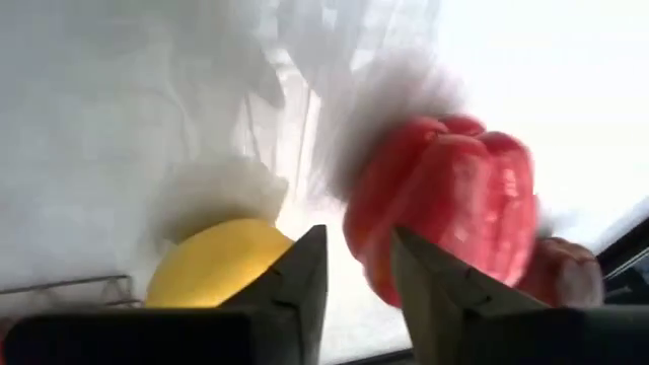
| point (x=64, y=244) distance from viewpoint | 15 cm |
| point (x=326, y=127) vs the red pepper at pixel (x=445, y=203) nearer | the red pepper at pixel (x=445, y=203) |
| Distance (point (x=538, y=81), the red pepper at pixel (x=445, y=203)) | 9 cm |
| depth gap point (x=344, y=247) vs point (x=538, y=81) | 6 cm |
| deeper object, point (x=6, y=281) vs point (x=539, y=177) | point (x=539, y=177) |
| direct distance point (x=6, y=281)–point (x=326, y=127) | 17 cm |
